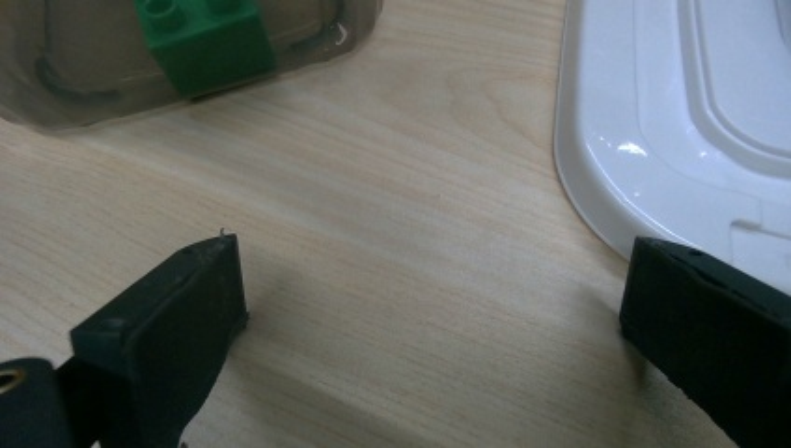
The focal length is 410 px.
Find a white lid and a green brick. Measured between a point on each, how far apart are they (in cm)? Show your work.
White lid: pixel (681, 112), depth ≈ 11.5 cm
Green brick: pixel (206, 42), depth ≈ 11.4 cm
Gap in the image plane ≈ 13.7 cm
Depth gap = 11.5 − 11.4 = 0.1 cm
Straight-line distance = √(gap in the image plane² + depth gap²) = √(13.7² + 0.1²) = 13.7 cm
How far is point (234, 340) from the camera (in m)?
0.095
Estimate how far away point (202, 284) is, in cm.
6.7
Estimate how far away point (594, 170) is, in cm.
10.3
